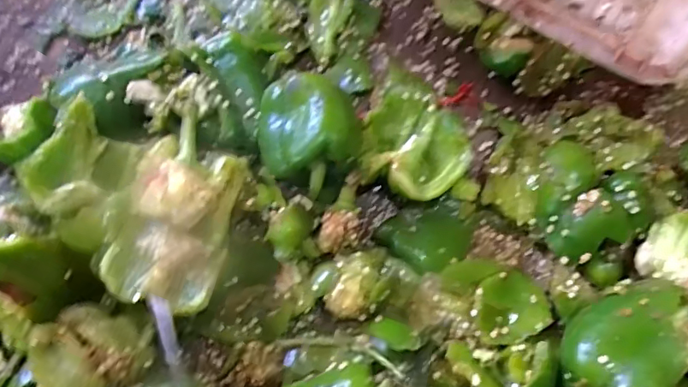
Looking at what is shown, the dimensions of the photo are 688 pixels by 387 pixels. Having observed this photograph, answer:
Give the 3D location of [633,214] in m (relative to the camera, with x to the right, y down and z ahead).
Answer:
(0.204, 0.015, 0.367)

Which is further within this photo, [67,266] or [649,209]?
[649,209]

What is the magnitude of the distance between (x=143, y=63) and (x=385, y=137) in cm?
18.9

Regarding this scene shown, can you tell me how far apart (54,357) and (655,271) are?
379 millimetres

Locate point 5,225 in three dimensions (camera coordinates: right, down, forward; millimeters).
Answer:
(-212, 20, 326)

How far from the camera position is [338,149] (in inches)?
13.63

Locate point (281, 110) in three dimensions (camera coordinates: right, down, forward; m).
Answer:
(-0.044, -0.058, 0.364)

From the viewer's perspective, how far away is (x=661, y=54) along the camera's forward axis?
355 mm

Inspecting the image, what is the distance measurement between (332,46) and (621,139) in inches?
9.33

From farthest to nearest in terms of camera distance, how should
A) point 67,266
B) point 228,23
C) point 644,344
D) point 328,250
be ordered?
point 228,23 > point 328,250 > point 67,266 > point 644,344

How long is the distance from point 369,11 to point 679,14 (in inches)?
8.93

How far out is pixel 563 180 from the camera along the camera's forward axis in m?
0.369

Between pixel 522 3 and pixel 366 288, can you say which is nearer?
pixel 366 288

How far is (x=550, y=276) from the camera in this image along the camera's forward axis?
1.237 feet

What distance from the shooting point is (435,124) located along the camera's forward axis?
0.368m

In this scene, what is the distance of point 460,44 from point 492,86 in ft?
0.155

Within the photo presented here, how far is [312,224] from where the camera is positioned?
0.369m

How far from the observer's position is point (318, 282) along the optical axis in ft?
1.132

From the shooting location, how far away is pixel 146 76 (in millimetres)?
377

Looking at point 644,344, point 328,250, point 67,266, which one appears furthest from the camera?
point 328,250

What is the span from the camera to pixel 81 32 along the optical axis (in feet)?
1.453

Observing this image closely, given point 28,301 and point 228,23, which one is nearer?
point 28,301

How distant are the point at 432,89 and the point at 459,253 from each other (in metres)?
0.138
